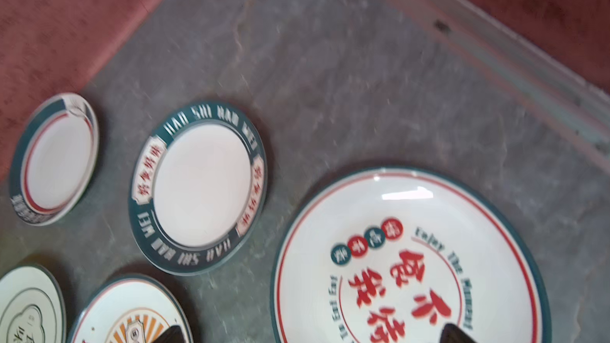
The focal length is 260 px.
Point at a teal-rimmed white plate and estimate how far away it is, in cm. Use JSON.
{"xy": [200, 180], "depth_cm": 29.8}
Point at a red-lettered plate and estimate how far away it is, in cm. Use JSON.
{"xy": [403, 257], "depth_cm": 22.2}
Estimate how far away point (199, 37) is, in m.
0.348
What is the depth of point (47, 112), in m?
0.396
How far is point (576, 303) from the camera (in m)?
0.186
